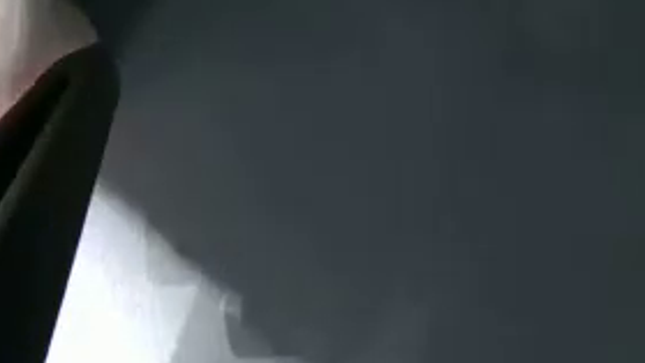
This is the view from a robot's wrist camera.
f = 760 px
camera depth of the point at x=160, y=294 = 7.4 in
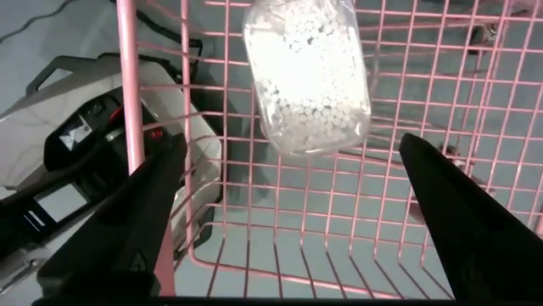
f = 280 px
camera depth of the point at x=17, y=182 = 32.1 in
